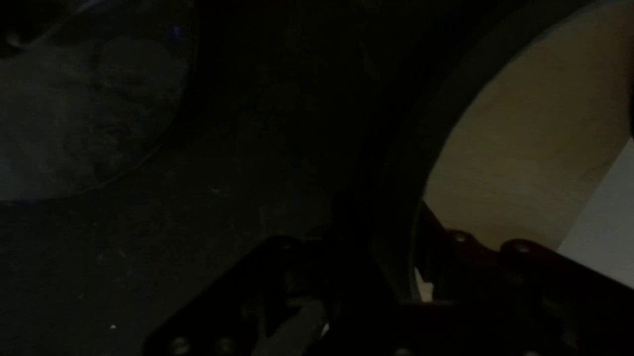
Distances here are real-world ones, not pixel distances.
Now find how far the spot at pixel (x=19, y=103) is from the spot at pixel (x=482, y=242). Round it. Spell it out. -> twenty-one centimetres
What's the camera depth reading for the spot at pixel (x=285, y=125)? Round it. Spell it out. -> fifteen centimetres
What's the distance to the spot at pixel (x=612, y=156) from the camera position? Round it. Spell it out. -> twenty centimetres
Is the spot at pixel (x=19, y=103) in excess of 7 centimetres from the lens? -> yes
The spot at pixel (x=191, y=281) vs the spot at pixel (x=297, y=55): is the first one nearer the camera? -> no
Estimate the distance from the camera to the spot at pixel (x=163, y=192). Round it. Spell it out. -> fifteen centimetres
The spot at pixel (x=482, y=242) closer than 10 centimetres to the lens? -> no
